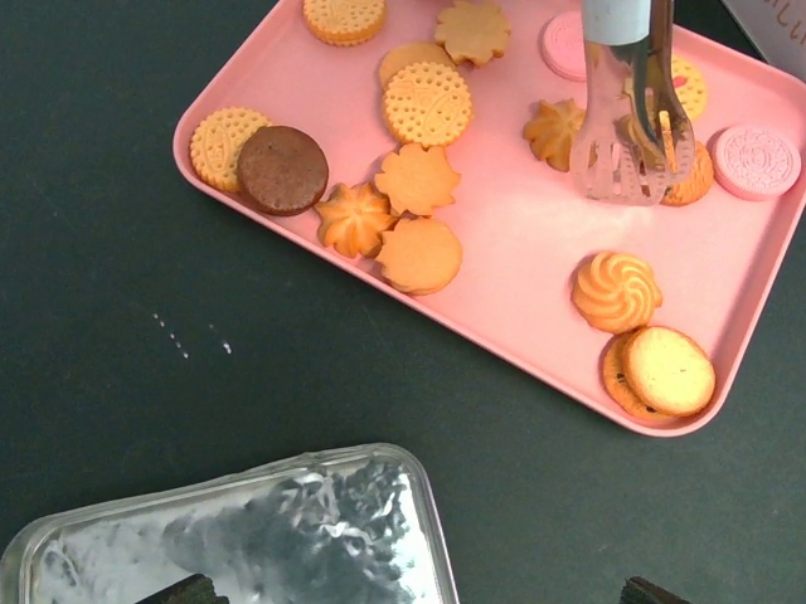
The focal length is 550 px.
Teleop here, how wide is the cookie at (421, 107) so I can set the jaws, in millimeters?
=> I'd estimate 47 millimeters.
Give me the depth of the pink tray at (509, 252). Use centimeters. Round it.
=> Roughly 28 centimeters from the viewpoint.
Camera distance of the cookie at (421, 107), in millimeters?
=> Approximately 288 millimeters.
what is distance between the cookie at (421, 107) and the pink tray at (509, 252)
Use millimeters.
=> Looks like 90 millimeters.
